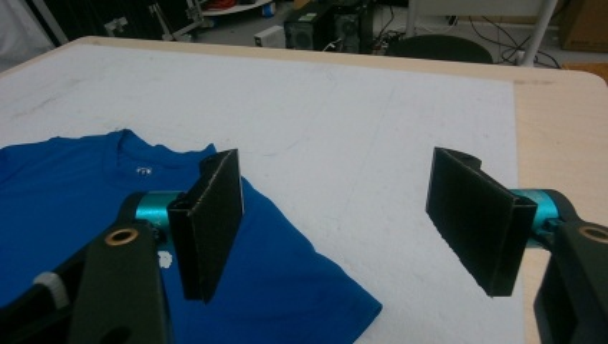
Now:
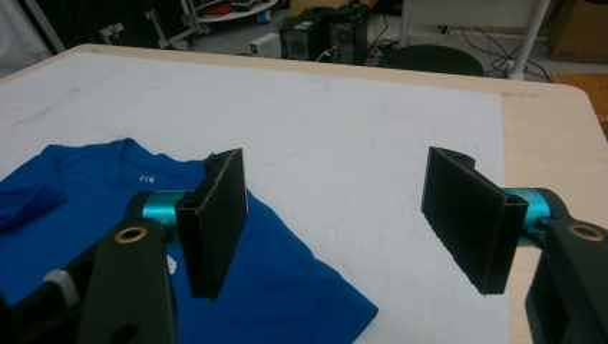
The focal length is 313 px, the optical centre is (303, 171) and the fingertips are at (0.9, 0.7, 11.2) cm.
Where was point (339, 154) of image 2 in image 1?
[342, 144]
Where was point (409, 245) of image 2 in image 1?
[415, 239]
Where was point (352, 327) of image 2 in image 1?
[354, 325]
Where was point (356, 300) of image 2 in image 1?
[359, 296]
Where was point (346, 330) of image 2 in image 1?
[348, 328]
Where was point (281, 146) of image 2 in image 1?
[282, 137]
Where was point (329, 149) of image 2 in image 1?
[331, 139]
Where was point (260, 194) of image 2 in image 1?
[259, 185]
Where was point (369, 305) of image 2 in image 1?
[372, 301]
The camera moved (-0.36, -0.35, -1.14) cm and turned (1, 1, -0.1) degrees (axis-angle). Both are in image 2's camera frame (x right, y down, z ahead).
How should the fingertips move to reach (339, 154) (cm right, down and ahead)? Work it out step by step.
In image 1: (342, 144)
Lens distortion: small
With the camera's turn undone = (342, 144) rotated by (-1, -1, 0.1) degrees = (336, 150)
Shift in y = 150 − 154 = -4 px, too small to triangulate
Estimated depth ≈ 31.9 cm
Right of the camera = (x − centre x) × depth / focal length = (339 − 303) × 31.9 / 313 = 3.7 cm
Down from the camera = (y − centre y) × depth / focal length = (154 − 171) × 31.9 / 313 = -1.7 cm
Offset = (right, down, depth) − fingertips = (3.7, -1.7, 31.9) − (0.9, 0.7, 11.2) = (2.8, -2.4, 20.7) cm
Would the fingertips close on that exact spot? no
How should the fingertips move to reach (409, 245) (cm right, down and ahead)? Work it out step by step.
In image 1: (415, 239)
Lens distortion: small
With the camera's turn undone = (415, 239) rotated by (-1, -1, 0.1) degrees = (409, 245)
Shift in x = 409 − 409 = 0 px, too small to triangulate
Estimated depth ≈ 23.3 cm
Right of the camera = (x − centre x) × depth / focal length = (409 − 303) × 23.3 / 313 = 7.9 cm
Down from the camera = (y − centre y) × depth / focal length = (245 − 171) × 23.3 / 313 = 5.5 cm
Offset = (right, down, depth) − fingertips = (7.9, 5.5, 23.3) − (0.9, 0.7, 11.2) = (7.0, 4.8, 12.1) cm
Would the fingertips close on that exact spot? no
